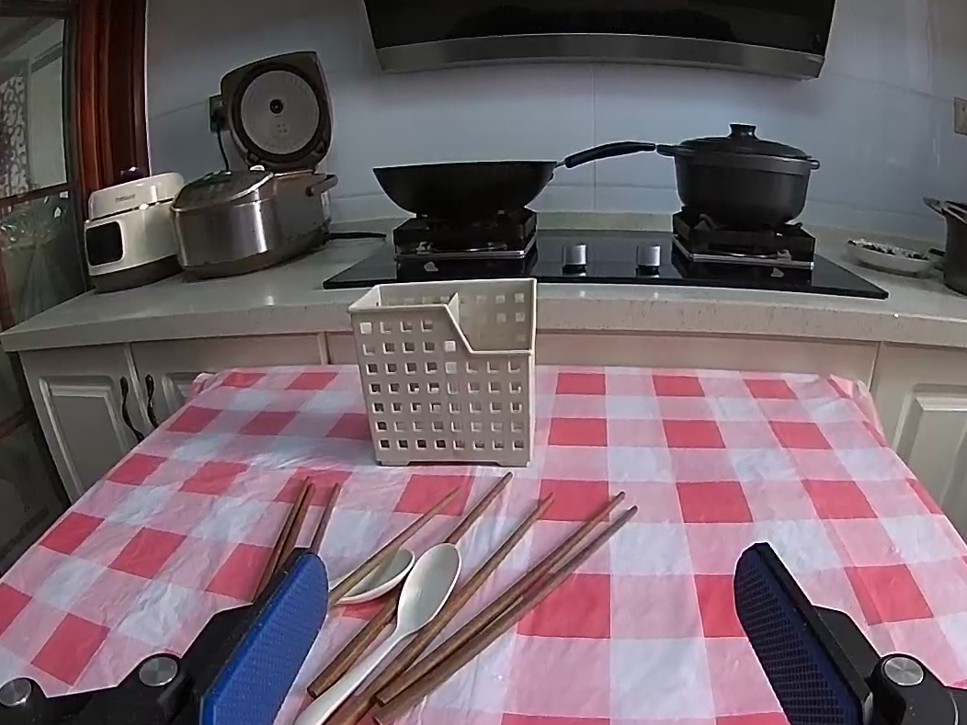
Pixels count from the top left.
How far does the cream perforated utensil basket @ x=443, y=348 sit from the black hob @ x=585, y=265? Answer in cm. The distance is about 38.9 cm.
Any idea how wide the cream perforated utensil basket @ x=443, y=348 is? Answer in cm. Around 14.6 cm, I'd say.
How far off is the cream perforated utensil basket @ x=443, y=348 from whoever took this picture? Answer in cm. It's 45.0 cm away.
